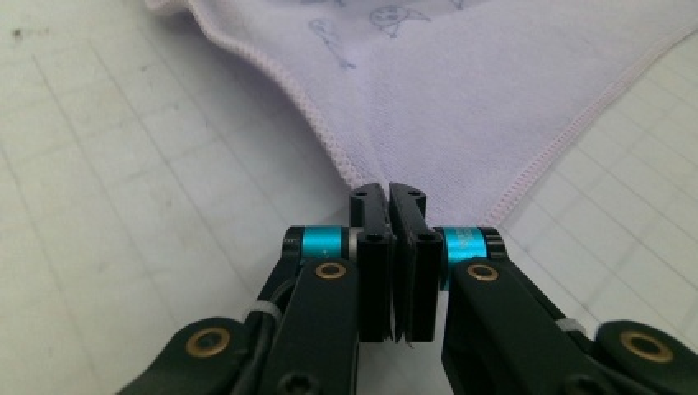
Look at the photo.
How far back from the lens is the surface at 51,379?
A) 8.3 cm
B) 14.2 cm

A) 8.3 cm

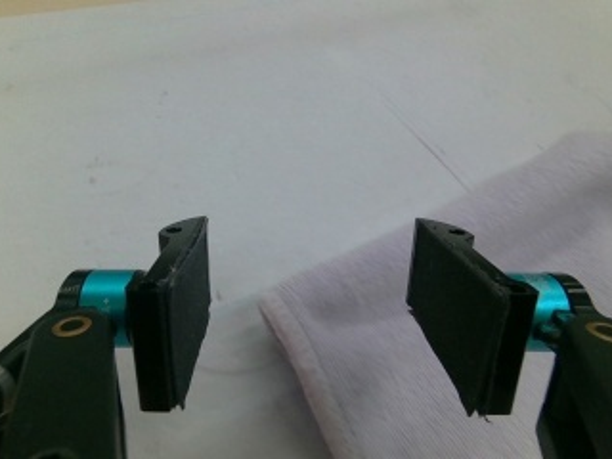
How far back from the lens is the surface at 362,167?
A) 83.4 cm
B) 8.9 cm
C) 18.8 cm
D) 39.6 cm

C) 18.8 cm

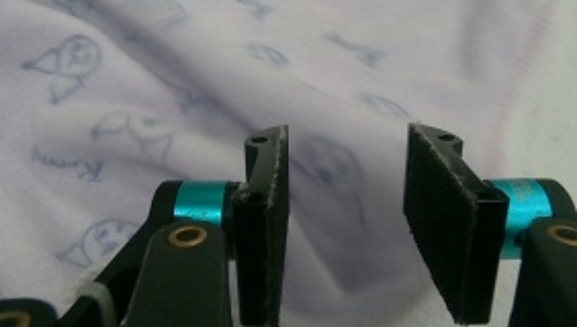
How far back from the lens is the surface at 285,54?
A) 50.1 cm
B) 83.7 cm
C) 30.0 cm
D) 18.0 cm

D) 18.0 cm

